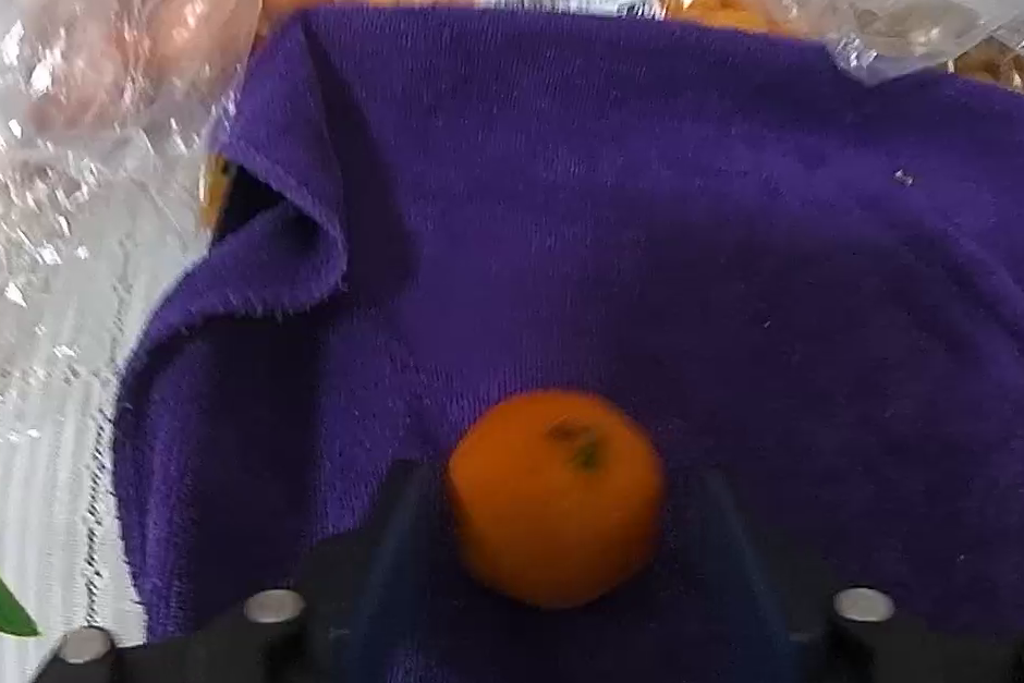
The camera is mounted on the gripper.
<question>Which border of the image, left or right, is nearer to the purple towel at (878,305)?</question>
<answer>right</answer>
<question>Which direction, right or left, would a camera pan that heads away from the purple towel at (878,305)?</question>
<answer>left</answer>
